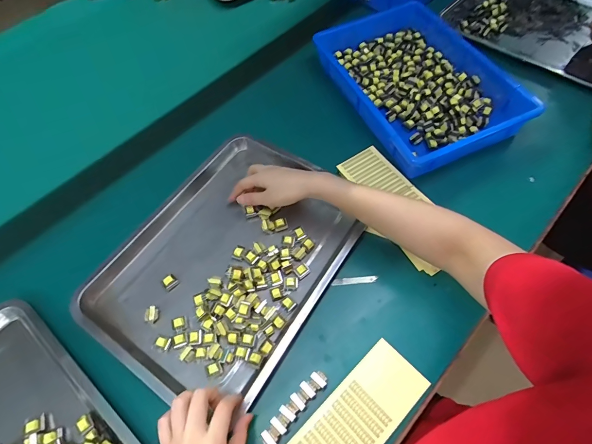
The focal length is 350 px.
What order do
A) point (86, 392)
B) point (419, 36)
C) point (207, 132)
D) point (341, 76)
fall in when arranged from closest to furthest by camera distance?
point (86, 392) < point (341, 76) < point (419, 36) < point (207, 132)

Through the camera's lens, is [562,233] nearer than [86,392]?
No

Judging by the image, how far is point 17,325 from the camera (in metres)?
0.484

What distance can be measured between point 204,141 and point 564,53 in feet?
3.015

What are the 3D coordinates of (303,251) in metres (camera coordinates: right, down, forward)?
(0.010, 0.043, 0.501)

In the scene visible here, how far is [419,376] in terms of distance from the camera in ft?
1.388

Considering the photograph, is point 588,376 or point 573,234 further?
point 573,234

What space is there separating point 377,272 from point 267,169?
0.718 feet

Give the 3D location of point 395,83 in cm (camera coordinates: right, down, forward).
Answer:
(18.3, -25.5, 63.6)

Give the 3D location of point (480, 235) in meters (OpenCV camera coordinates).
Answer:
(0.200, 0.015, 0.375)

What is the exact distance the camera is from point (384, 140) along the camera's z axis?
0.570m

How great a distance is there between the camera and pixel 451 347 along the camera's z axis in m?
0.418

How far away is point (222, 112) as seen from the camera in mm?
1062

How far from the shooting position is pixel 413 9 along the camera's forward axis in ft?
2.174

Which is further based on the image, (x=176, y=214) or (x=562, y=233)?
(x=562, y=233)

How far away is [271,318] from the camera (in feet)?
1.491

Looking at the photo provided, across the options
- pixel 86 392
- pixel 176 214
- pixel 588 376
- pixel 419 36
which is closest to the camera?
pixel 588 376

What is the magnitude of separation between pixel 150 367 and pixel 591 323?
0.456m

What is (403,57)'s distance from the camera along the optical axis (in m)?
0.678

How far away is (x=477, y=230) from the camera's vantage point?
15.00 inches

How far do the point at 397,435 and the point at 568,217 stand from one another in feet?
1.882

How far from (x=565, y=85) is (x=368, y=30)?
37.8cm

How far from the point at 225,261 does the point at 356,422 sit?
27.6 cm
